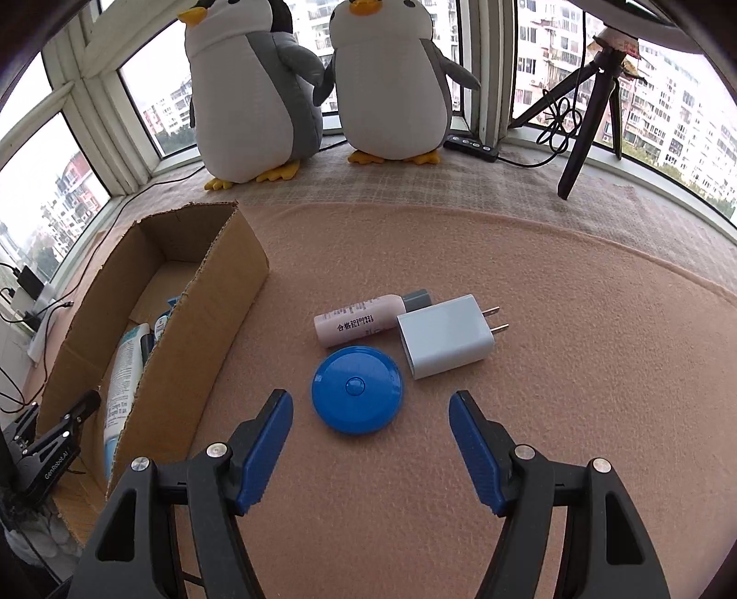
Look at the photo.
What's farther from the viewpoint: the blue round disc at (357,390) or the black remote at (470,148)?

black remote

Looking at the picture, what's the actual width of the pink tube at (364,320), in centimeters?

2.0

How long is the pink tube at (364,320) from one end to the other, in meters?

0.070

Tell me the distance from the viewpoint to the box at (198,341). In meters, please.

0.147

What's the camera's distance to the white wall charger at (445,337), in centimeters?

14.7

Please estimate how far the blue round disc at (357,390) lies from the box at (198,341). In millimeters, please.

98

